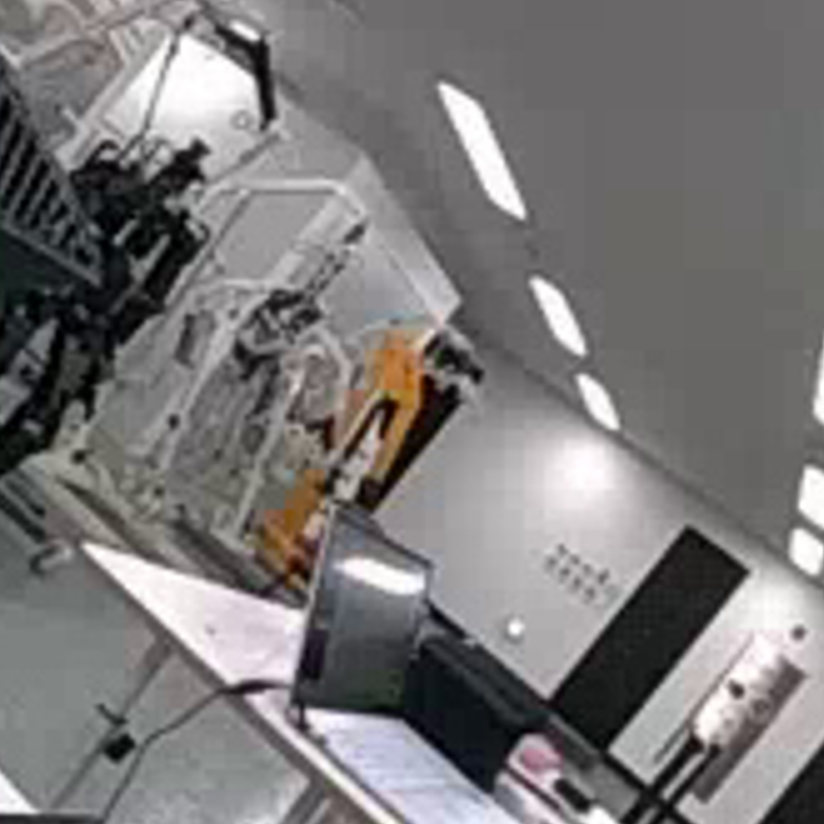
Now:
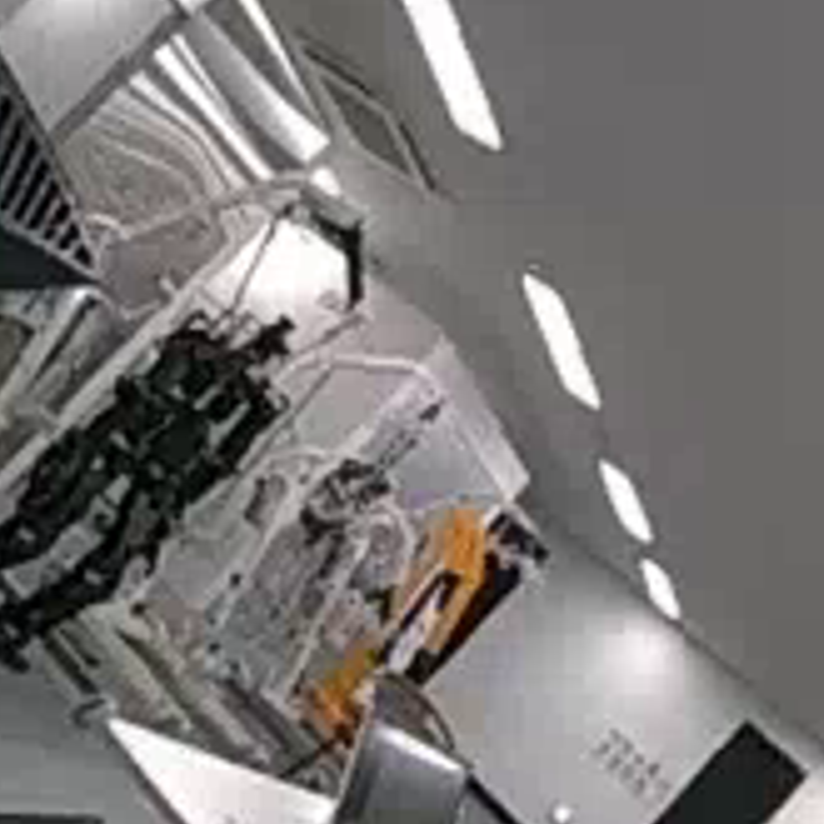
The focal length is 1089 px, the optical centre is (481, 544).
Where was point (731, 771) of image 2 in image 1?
[676, 574]
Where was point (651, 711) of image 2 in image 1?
[596, 523]
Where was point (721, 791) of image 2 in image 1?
[667, 594]
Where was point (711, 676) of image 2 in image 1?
[652, 484]
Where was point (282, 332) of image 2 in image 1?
[195, 156]
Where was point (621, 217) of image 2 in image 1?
[537, 11]
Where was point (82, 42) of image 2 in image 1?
out of view
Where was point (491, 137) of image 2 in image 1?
out of view
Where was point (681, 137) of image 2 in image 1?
out of view
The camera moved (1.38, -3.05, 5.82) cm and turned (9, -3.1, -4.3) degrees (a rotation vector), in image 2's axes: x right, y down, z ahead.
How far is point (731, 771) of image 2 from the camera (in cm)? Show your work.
Same point in image 1: (676, 574)
Lens distortion: small
Corrected for the turn = (676, 574) rotated by (-9, 3.1, 4.3) degrees = (732, 766)
Parallax in y = 766 - 771 = -5 px, too small to triangulate
Depth ≈ 798.4 cm
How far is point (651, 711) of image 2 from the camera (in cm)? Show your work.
Same point in image 1: (596, 523)
Lens distortion: small
Corrected for the turn = (596, 523) rotated by (-9, 3.1, 4.3) degrees = (652, 707)
Parallax in y = 707 - 711 = -4 px, too small to triangulate
Depth ≈ 794.1 cm
